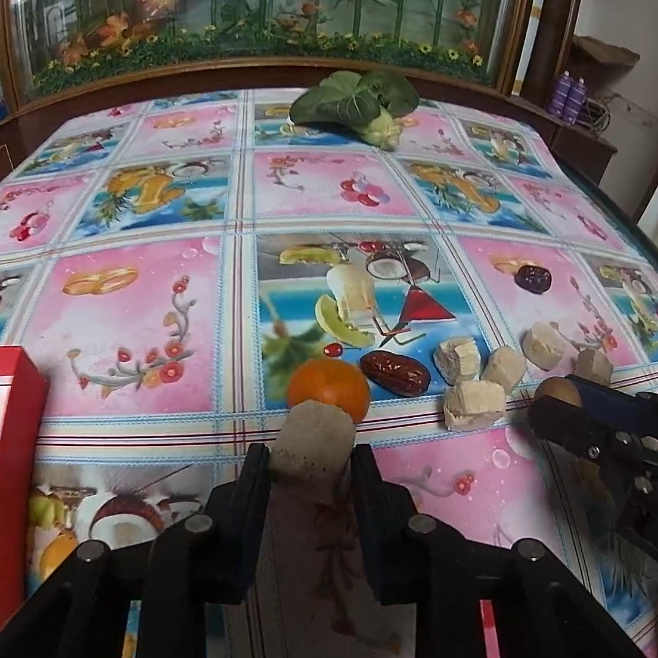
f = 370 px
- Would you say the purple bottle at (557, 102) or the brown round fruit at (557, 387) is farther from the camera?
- the purple bottle
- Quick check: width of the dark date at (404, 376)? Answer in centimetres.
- 1.7 cm
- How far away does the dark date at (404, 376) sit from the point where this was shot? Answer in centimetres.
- 15.5 cm
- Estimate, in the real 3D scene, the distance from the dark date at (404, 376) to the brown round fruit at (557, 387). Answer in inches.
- 2.9 in
